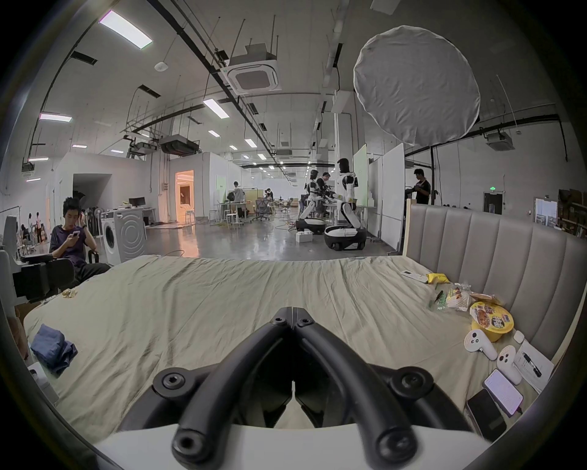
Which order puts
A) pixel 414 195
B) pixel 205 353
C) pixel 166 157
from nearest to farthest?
pixel 205 353
pixel 414 195
pixel 166 157

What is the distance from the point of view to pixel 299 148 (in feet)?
24.155

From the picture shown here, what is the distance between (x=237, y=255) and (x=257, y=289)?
2349 millimetres

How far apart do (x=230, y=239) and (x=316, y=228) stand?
2.021m

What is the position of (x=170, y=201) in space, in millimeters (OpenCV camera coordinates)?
(-5397, -1484, 6248)

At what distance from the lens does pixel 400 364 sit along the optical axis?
28.0cm

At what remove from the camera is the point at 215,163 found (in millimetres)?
6586

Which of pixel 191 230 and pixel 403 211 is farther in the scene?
pixel 191 230

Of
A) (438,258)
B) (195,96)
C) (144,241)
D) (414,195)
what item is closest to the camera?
(438,258)

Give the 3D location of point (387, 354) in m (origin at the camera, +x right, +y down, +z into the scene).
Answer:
(0.231, 0.293, 0.319)

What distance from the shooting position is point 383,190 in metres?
3.051

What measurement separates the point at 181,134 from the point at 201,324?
800.7 cm

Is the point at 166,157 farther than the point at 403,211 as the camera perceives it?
Yes

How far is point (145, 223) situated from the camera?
5283 millimetres

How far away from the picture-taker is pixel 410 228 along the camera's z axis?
953mm

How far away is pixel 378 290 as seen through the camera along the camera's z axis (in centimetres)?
63.2

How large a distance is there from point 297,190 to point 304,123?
307.8 centimetres

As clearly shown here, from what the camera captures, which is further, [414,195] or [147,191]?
[147,191]

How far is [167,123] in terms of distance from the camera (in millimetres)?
4937

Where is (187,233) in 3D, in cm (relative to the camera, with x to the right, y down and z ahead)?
(-317.6, -6.6, 459.0)

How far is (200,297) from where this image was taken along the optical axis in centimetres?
57.5

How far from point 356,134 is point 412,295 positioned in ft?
20.825

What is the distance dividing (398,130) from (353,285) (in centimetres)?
105.8
